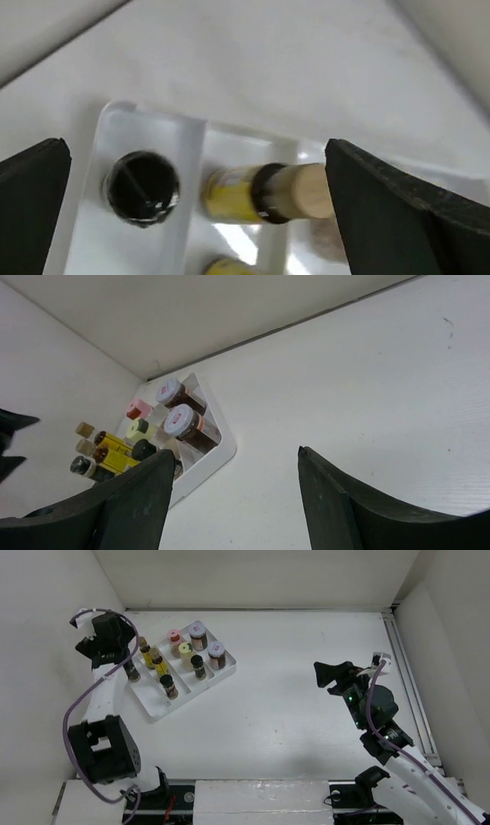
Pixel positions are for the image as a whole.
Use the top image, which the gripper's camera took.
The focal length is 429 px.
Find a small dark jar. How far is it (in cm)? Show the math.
Position in the image: (141, 185)
Edges: (123, 220), (162, 156)
Span in the image = √((162 - 123)² + (220 - 156)²) = 75 px
True span ≈ 4.3 cm
Distance from the camera = focal length · true span / span in the image = 429 · 4.3 / 75 = 24.6 cm
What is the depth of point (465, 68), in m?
0.469
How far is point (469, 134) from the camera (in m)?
0.452
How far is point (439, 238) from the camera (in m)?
0.076
